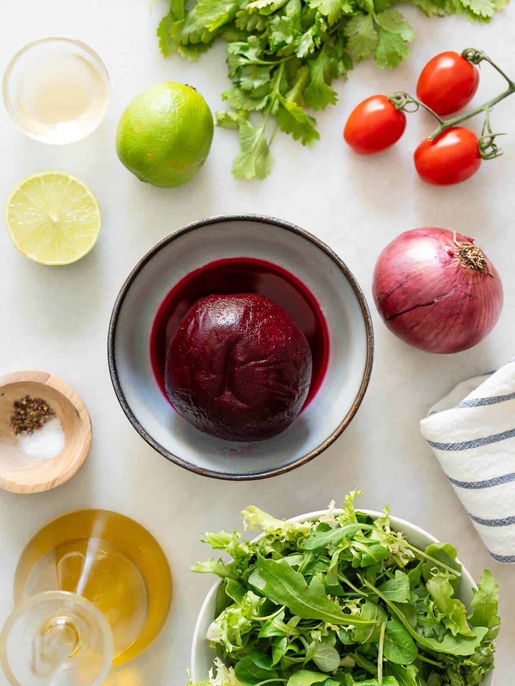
Prompt: From the viewpoint of this shot, is the peeled red beet located at 237,367 under 40 centimetres away? Yes or no?
Response: No.

Prompt: Is the gap between the camera and the ceramic bowl with dark rim located at 289,262 smaller than 36 centimetres? Yes or no?
Response: No.

Prompt: distance camera the halved lime located at 53,218
In centimeters, please. Just the number.
Response: 57.3

Prompt: Say whether the red onion located at 437,290 is located less than 22 centimetres from the camera that shot this. Yes or no?
Response: No.

